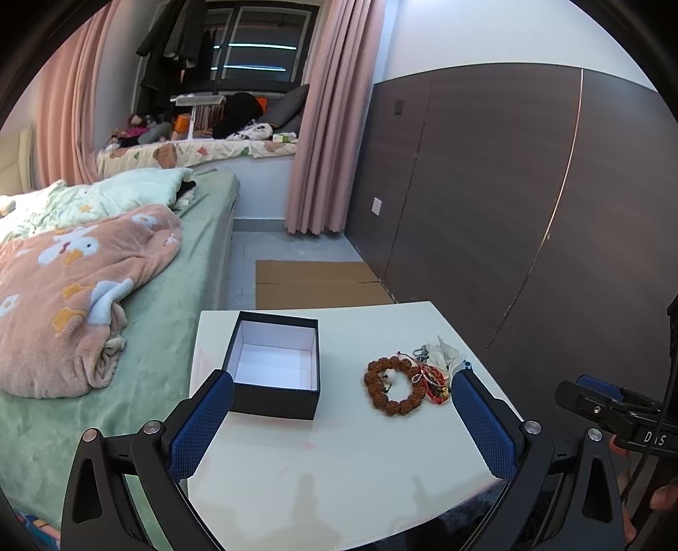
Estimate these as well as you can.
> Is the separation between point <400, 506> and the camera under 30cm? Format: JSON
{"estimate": true}
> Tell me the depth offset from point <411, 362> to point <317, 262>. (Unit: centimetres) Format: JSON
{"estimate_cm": 114.9}
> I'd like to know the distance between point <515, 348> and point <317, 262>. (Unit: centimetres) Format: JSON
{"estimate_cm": 115.9}
